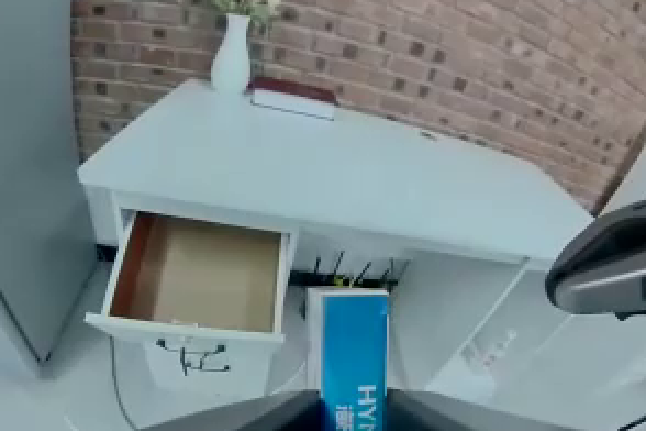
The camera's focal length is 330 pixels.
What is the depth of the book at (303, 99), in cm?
89.4
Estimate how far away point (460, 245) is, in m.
0.62
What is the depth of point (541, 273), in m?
1.06
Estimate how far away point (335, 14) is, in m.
0.89
